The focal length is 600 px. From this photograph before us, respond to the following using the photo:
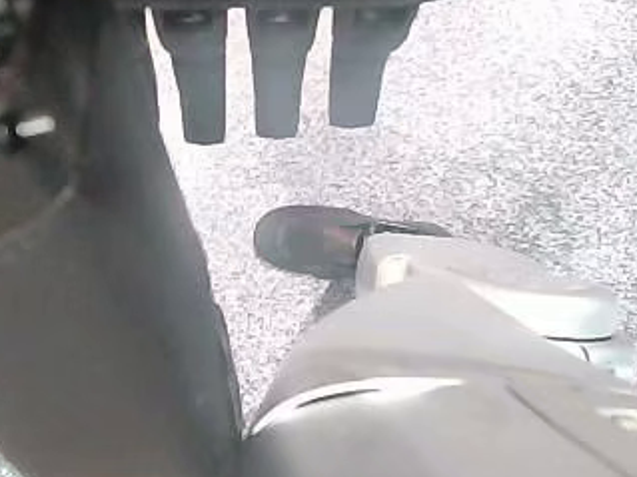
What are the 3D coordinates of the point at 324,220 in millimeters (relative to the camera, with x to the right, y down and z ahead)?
(5, -17, 566)

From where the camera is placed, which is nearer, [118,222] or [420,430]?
[118,222]

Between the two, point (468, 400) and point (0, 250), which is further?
point (468, 400)

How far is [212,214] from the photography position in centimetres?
58.3

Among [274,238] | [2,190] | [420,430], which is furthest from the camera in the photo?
[274,238]

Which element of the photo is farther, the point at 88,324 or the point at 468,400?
the point at 468,400

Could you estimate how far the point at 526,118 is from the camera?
0.575 metres

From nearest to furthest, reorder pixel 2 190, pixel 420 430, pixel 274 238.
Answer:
1. pixel 2 190
2. pixel 420 430
3. pixel 274 238

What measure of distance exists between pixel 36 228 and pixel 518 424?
0.076 meters

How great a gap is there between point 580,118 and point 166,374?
57.8cm

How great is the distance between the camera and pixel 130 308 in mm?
62

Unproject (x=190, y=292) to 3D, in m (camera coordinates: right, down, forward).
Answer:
(-0.015, 0.006, 0.070)

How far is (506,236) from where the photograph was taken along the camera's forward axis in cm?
58.1

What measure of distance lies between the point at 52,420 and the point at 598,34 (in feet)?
2.012

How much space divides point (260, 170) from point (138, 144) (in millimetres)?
527

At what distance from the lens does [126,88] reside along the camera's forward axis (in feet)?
0.187

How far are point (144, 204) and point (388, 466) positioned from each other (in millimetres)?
54

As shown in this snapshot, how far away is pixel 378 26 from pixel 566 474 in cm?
7.4

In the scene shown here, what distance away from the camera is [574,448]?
0.303ft

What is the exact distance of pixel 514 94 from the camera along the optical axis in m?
0.573

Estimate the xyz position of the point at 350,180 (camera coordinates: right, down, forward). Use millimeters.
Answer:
(30, -55, 578)

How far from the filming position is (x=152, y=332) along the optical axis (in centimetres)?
6.5

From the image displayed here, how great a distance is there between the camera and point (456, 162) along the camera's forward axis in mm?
576
